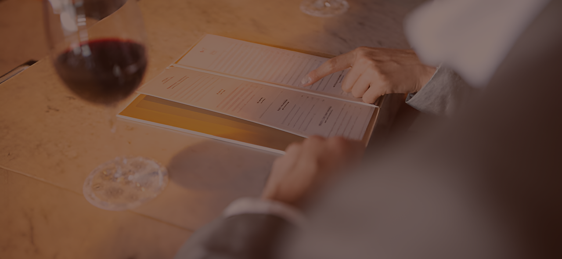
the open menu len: 311 millimeters.
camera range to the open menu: 615 millimeters.
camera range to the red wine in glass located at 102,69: 435 millimeters.
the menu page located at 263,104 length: 290 millimeters.
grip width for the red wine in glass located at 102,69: 83 millimeters.
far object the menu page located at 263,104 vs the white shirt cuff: The menu page.
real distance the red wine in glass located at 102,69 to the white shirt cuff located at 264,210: 200 millimeters.
